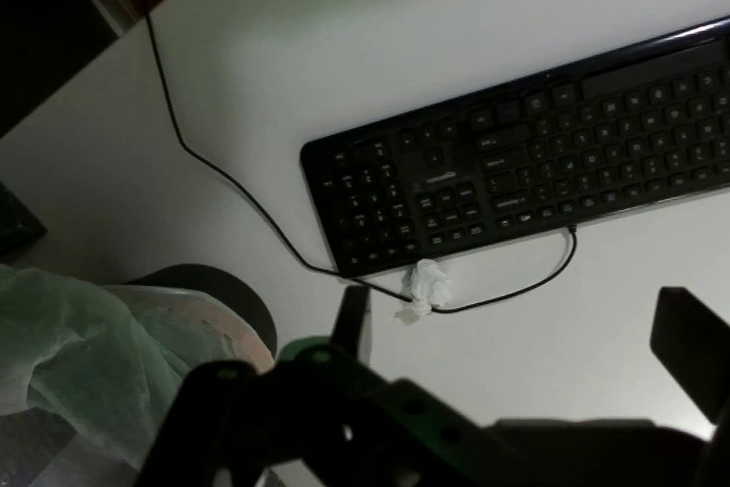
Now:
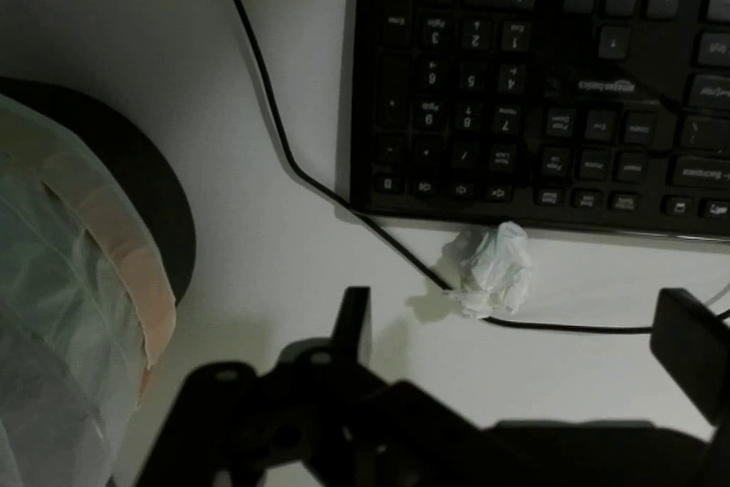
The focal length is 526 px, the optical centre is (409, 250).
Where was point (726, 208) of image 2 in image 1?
[529, 215]
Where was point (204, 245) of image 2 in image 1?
[277, 320]
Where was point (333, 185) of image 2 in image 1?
[331, 267]
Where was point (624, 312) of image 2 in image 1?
[515, 282]
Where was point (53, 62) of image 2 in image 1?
[175, 254]
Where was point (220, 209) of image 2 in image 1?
[278, 298]
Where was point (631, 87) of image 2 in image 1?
[453, 174]
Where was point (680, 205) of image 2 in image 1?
[505, 222]
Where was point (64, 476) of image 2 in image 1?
hidden
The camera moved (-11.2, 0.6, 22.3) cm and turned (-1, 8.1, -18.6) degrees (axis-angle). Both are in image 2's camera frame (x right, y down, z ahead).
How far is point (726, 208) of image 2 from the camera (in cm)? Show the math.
In image 1: (529, 215)
Lens distortion: small
With the camera's turn undone = (529, 215) rotated by (1, -8.1, 18.6) degrees = (460, 234)
Disparity in x = 460 - 726 = -266 px
Pixels from centre = 460 - 409 = 51 px
Depth = (focal length * move right - pixels from centre * move ahead) / disparity = (526 * (-11.2) - 51 * 22.3) / (-266) = (-5891.2 - 1137.3) / (-266) = -7028.5 / (-266) = 26.4 cm
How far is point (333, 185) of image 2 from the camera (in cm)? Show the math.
In image 1: (331, 267)
Lens distortion: small
With the camera's turn undone = (331, 267) rotated by (1, -8.1, 18.6) degrees = (254, 220)
Disparity in x = 254 - 333 = -79 px
Pixels from centre = 254 - 409 = -155 px
Depth = (focal length * move right - pixels from centre * move ahead) / disparity = (526 * (-11.2) - (-155) * 22.3) / (-79) = (-5891.2 - (-3456.5)) / (-79) = -2434.7 / (-79) = 30.8 cm
